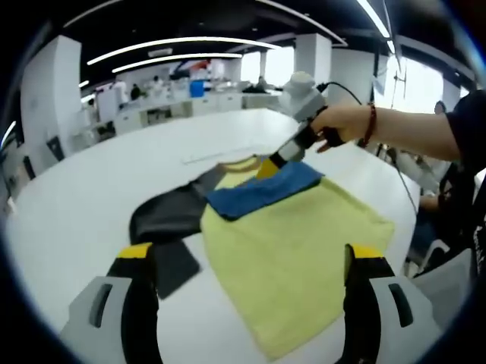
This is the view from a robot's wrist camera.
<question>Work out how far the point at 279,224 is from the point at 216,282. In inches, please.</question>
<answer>5.9 in.</answer>
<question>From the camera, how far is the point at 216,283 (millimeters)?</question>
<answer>188 mm.</answer>
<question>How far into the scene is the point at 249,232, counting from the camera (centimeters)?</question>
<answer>26.9 cm.</answer>
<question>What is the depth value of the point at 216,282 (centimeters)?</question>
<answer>19.0 cm.</answer>
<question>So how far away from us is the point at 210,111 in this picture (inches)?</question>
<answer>87.2 in.</answer>
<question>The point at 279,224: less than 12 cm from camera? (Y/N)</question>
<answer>N.</answer>
